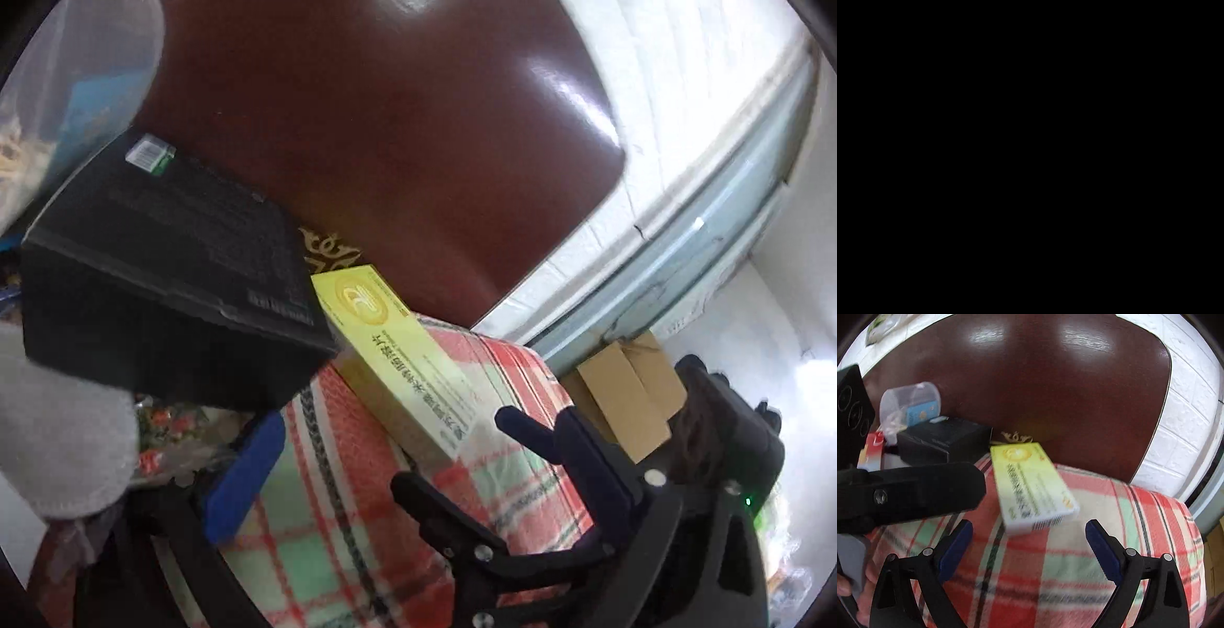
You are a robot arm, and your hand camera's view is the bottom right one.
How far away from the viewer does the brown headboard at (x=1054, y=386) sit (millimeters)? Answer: 155 mm
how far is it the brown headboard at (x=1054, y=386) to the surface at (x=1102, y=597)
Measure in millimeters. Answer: 229 mm
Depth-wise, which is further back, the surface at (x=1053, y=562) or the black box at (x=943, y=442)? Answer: the black box at (x=943, y=442)
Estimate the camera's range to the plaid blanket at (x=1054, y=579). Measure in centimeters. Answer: 10.3 cm
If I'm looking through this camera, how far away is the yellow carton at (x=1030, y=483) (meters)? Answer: 0.153 m
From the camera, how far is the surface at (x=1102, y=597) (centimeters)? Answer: 8.8 cm
